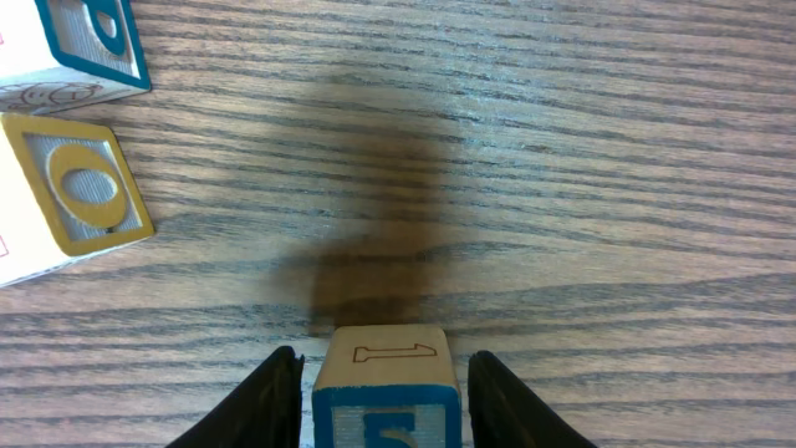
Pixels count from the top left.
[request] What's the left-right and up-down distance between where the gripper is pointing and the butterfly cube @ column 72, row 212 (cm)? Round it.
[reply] left: 7, up: 4
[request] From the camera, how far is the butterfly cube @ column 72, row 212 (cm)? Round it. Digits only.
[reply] 8
